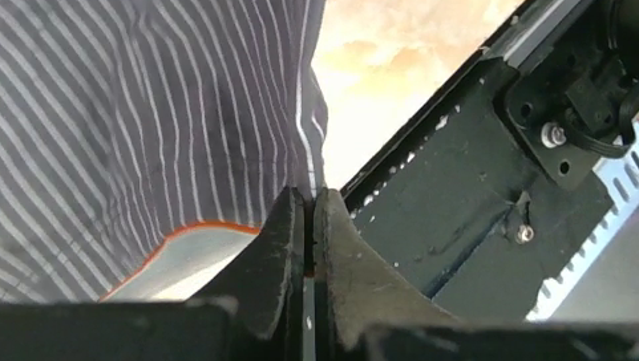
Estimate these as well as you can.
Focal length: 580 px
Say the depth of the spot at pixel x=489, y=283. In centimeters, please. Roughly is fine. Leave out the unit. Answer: 30
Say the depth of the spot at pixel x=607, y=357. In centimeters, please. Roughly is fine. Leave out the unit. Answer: 3
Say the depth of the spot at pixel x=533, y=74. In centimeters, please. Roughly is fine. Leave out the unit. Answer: 29
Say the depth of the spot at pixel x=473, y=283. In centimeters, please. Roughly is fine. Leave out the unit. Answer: 30
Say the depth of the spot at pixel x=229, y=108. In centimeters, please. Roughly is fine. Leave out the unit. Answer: 22
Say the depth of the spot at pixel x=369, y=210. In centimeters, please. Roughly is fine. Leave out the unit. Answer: 27
